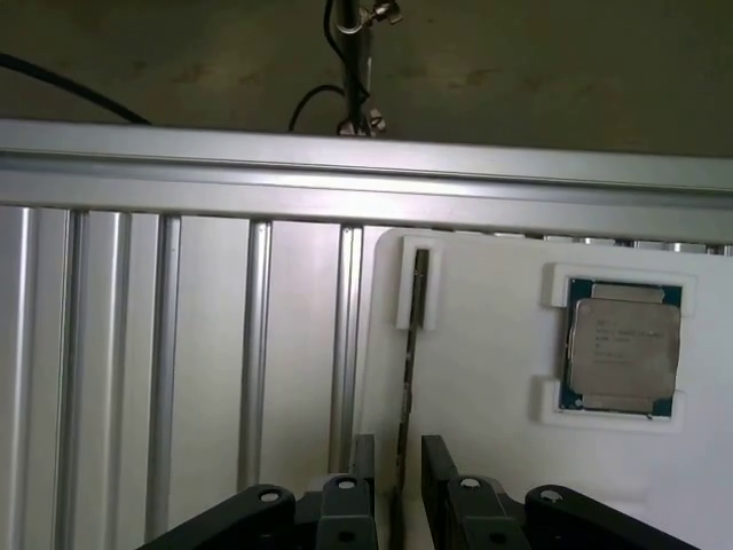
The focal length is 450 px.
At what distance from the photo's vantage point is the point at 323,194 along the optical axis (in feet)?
0.641

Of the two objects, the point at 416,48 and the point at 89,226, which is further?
the point at 416,48

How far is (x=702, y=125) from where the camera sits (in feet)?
3.478

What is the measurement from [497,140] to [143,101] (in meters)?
0.839

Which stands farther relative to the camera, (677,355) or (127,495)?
(127,495)

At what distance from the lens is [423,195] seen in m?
0.195

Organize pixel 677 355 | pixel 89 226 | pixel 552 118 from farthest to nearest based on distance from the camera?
pixel 552 118 → pixel 89 226 → pixel 677 355

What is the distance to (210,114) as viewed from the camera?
3.464 feet

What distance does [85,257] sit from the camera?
0.643 ft

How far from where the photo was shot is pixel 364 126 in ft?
2.142

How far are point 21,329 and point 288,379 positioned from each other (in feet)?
0.389

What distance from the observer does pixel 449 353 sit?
0.618 feet

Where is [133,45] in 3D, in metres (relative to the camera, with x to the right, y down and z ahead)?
(-0.554, -0.561, 1.064)

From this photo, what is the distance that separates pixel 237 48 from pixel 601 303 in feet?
3.687

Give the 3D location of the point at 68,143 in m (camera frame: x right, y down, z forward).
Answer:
(-0.130, -0.060, 0.194)

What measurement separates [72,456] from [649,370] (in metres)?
0.244

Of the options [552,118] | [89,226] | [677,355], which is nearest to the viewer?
[677,355]

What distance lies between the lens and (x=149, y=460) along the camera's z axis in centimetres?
19.6

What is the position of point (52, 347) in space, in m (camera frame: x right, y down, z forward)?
(-0.137, 0.029, 0.195)

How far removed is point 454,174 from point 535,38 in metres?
1.083

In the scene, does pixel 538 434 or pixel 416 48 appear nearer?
pixel 538 434

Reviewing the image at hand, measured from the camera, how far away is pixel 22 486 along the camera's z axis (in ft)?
0.636

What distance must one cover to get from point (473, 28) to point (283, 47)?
17.92 inches
